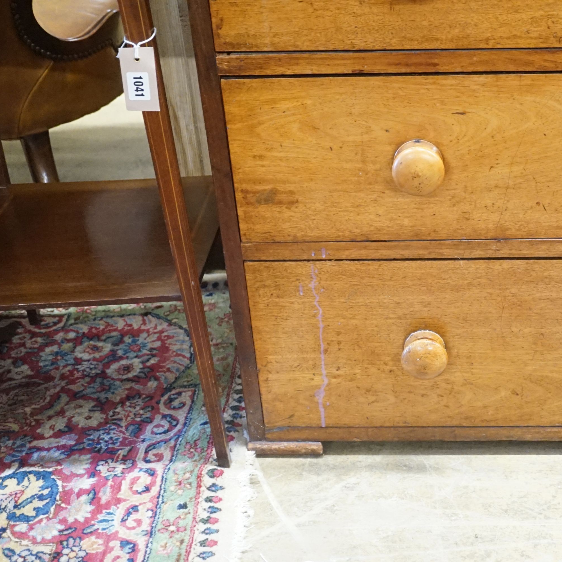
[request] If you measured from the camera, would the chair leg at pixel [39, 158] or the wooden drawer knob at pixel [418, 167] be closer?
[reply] The wooden drawer knob.
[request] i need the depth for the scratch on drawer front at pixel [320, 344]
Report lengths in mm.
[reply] I'd estimate 1698 millimeters.
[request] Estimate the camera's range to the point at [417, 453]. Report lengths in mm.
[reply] It's roughly 1819 millimeters from the lens.
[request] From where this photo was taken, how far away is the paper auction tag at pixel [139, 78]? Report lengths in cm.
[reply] Somewhere near 148 centimeters.
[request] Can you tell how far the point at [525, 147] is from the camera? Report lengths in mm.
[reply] Its depth is about 1542 millimeters.
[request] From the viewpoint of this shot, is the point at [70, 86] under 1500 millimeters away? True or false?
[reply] False.
